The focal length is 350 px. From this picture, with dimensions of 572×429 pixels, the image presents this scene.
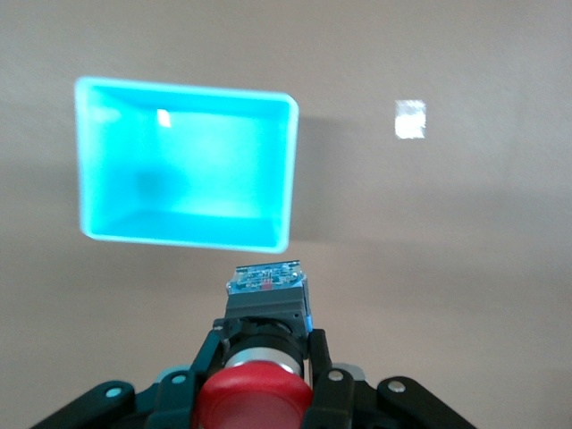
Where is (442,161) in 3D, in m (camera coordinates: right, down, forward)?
(0.138, -0.051, 0.308)

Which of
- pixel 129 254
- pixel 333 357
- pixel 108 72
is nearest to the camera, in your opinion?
pixel 108 72

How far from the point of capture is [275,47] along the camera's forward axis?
288 mm

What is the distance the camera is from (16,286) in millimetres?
323

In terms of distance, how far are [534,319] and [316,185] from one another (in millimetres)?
256

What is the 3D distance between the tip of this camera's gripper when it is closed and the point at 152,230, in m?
0.147

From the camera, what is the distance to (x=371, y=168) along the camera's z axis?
30.8 centimetres

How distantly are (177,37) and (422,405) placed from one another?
30.5cm

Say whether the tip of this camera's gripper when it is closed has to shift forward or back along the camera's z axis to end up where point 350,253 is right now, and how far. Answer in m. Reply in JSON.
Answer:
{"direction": "forward", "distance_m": 0.159}

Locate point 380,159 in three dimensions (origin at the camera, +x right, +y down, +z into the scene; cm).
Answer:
(8.1, -5.2, 30.7)

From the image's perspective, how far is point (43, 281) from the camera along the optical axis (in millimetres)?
323

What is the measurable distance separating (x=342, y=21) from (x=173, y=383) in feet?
0.949

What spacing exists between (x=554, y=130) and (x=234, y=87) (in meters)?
0.284

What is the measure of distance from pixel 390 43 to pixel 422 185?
12.5 centimetres

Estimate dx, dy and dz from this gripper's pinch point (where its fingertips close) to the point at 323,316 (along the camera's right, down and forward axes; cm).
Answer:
(4.3, 3.3, 17.0)

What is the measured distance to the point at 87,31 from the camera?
28.3 centimetres

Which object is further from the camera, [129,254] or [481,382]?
[481,382]

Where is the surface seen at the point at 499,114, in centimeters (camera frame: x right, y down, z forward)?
(18.5, -9.1, 30.1)

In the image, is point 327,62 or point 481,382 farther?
point 481,382

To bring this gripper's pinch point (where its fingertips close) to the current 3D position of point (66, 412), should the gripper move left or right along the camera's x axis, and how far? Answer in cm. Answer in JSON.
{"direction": "left", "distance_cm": 5.4}

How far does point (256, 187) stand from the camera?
310 millimetres

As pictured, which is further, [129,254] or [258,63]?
[129,254]

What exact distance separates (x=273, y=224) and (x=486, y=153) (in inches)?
7.89

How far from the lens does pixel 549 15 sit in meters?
0.287

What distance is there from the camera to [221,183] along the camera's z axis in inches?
12.19

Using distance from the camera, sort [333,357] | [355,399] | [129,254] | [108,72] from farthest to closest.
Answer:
1. [333,357]
2. [129,254]
3. [108,72]
4. [355,399]

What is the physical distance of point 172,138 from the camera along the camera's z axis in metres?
0.301
